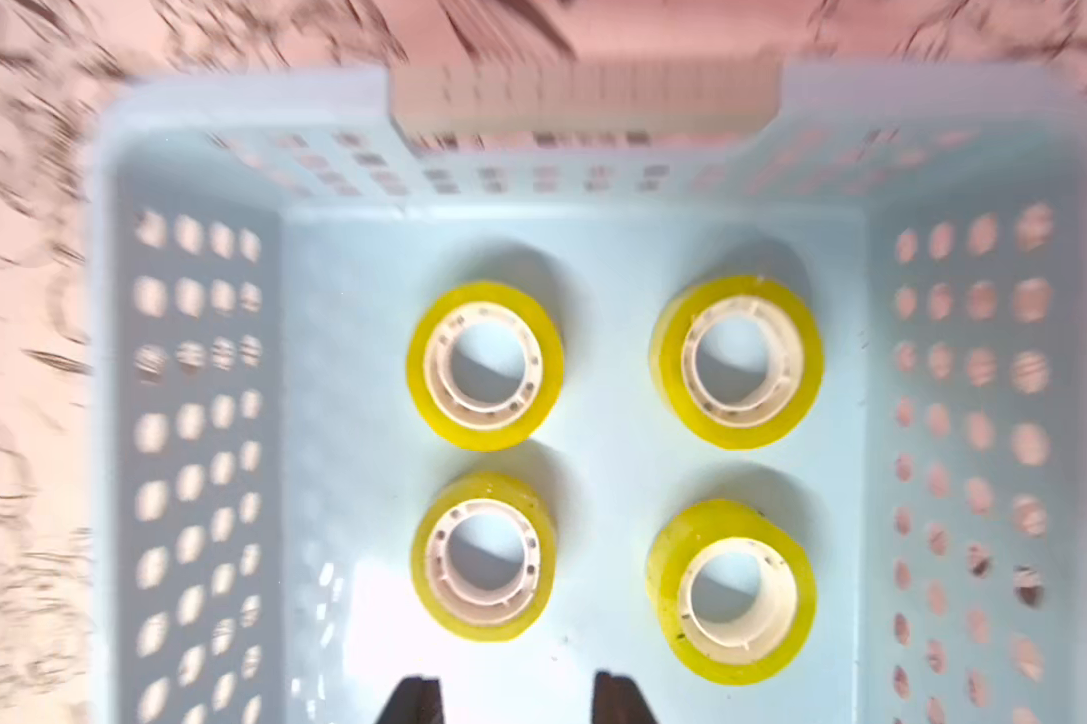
Q: Suppose the image is cut in two down the middle and only the right piece is saved. Is the yellow roll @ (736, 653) in the saved piece?
A: yes
Q: Gust hitting the yellow roll on its outward-facing side: would it move right or left in the photo?
A: left
